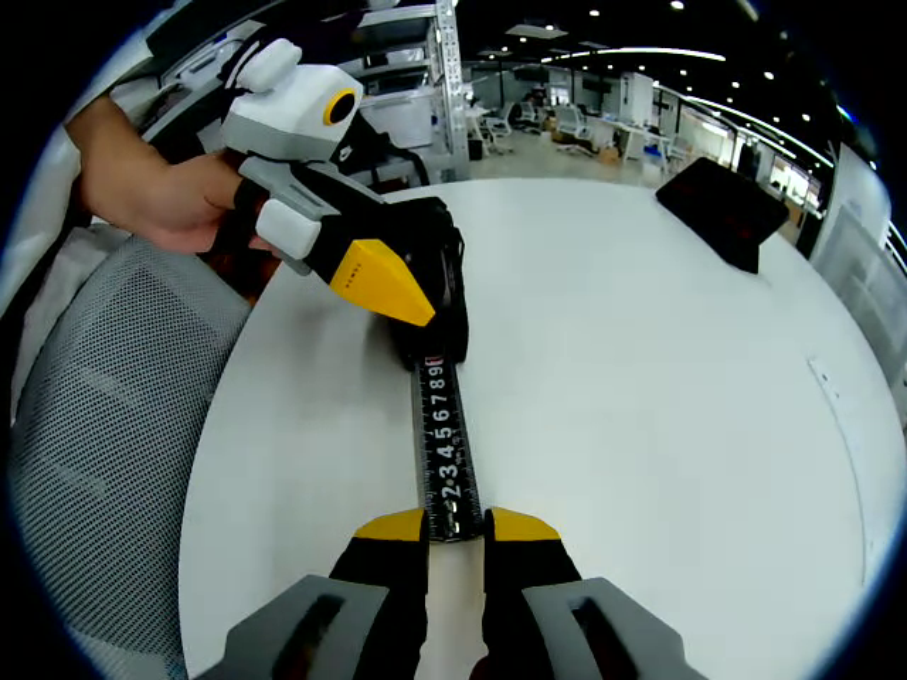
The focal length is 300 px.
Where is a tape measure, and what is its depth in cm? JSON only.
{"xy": [448, 475], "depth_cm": 11.8}
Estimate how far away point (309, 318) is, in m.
0.243
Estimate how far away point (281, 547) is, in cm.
11.9
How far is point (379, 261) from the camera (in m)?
0.125
